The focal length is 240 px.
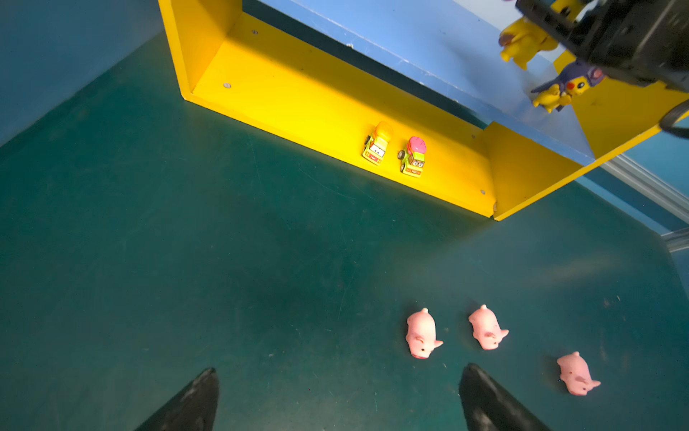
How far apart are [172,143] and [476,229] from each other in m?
0.428

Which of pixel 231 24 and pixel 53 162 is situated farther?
pixel 231 24

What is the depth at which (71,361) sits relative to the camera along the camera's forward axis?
183 mm

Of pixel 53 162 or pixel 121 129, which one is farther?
pixel 121 129

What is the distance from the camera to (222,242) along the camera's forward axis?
250mm

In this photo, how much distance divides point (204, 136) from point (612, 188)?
852mm

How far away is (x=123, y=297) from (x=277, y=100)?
0.272m

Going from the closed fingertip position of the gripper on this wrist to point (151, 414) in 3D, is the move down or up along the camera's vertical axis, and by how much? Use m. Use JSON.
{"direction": "down", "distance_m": 0.080}

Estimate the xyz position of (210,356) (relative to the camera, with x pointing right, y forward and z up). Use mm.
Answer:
(-114, 212, -100)

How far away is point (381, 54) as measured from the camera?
0.225m

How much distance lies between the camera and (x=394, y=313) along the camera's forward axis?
0.283 metres

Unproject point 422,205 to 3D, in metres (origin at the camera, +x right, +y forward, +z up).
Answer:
(0.124, 0.362, 0.038)

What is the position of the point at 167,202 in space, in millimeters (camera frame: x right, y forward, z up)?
(-177, 247, 30)

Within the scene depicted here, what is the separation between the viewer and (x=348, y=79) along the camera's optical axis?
15.57 inches

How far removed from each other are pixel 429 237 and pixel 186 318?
0.985 ft

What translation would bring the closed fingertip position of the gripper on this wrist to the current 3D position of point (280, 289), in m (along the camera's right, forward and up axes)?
(-0.062, 0.156, -0.004)

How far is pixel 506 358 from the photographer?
1.018 feet

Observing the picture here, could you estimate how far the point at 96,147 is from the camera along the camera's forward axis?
0.805ft

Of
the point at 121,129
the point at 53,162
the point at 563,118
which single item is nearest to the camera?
the point at 53,162

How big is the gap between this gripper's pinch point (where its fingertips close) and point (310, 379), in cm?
15.9

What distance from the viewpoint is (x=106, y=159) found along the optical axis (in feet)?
0.799

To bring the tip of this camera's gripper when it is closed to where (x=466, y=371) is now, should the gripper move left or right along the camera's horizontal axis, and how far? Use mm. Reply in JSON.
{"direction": "right", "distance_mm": 47}

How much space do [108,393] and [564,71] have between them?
0.499m

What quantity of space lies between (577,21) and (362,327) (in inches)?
10.60

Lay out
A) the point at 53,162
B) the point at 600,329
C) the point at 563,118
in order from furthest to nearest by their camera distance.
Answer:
the point at 600,329
the point at 563,118
the point at 53,162

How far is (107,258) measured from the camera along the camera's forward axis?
214 millimetres

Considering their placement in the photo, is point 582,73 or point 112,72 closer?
point 582,73
